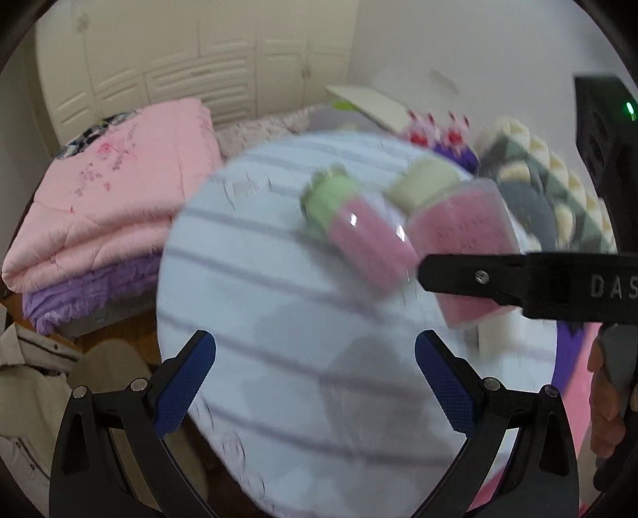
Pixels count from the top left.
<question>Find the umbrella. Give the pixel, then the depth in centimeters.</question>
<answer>This photo doesn't show any umbrella.</answer>
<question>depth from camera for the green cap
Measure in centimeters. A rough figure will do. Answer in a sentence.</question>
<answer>The green cap appears at a camera distance of 22 cm.</answer>
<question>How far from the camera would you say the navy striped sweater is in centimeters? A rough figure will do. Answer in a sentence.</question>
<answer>I can't answer that: there isn't a navy striped sweater in the photo.</answer>
